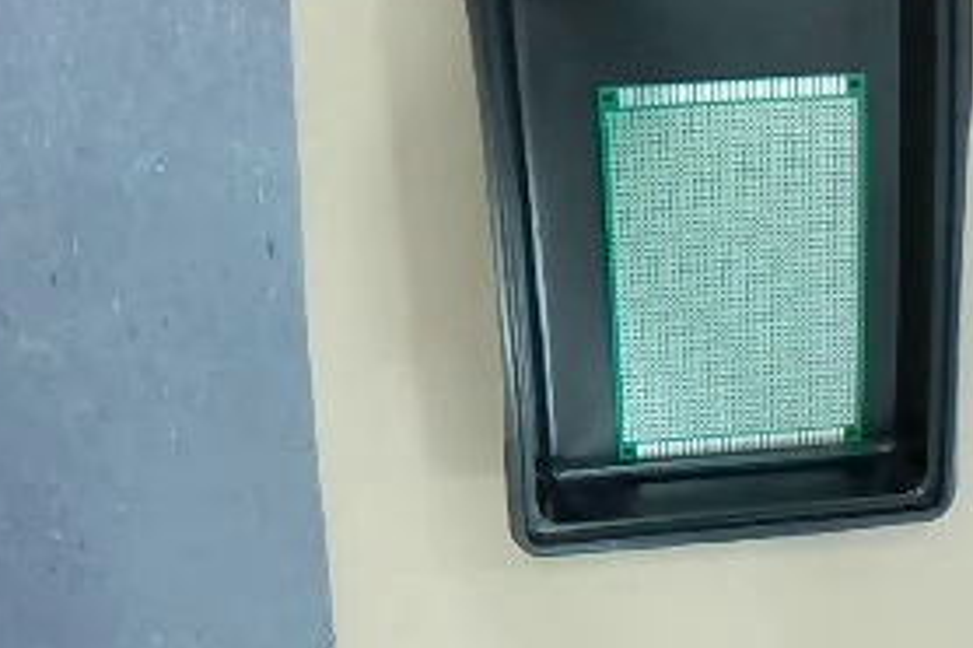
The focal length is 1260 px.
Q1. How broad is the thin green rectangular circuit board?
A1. It's about 7.7 centimeters across.

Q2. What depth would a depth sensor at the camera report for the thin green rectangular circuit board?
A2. Maybe 37.9 centimeters.

